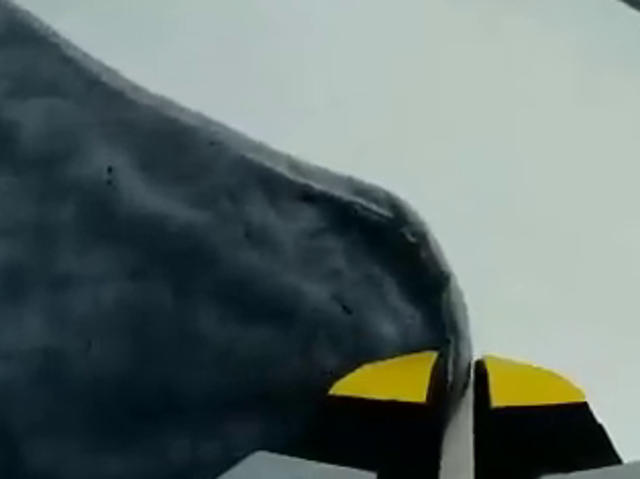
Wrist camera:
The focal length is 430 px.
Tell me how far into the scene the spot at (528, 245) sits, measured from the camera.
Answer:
160 mm from the camera.
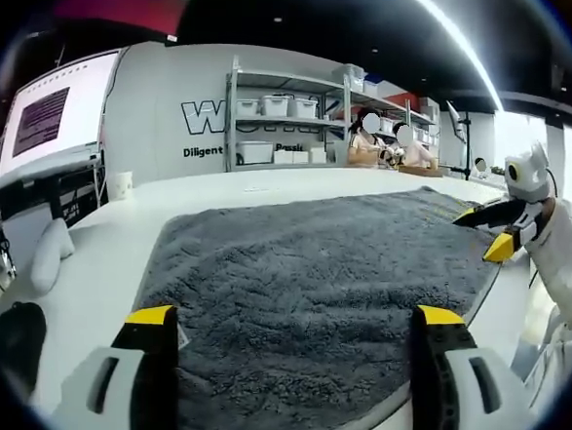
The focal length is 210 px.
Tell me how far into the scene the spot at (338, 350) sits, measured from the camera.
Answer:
87 mm from the camera.
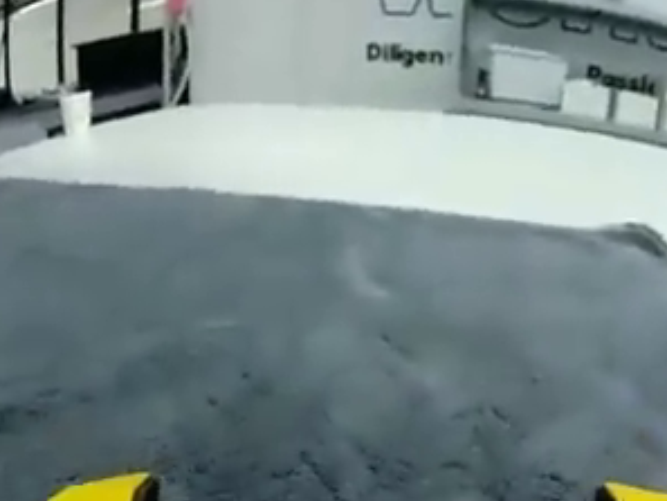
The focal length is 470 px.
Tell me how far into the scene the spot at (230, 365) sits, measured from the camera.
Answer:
180 mm from the camera.
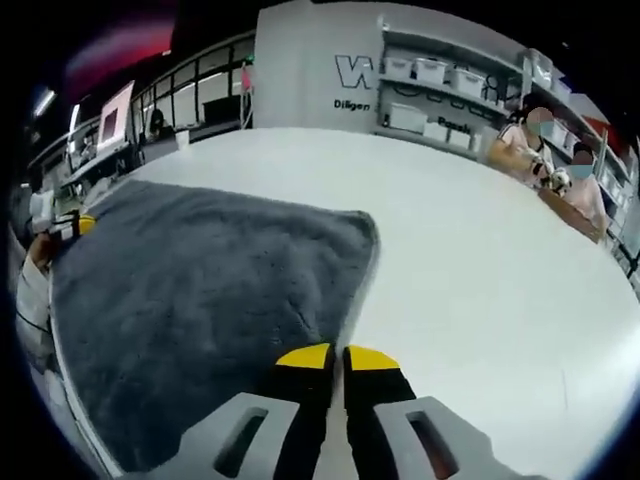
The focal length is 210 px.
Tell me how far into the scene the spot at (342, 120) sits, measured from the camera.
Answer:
2356 mm from the camera.
